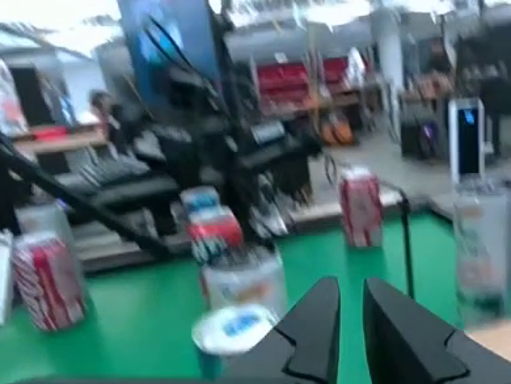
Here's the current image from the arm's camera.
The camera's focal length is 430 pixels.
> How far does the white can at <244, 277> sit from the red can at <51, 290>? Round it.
distance from the red can at <51, 290> to the white can at <244, 277> is roughly 39 centimetres
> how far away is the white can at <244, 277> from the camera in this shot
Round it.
Measured from the camera, the white can at <244, 277> is 28 centimetres away.
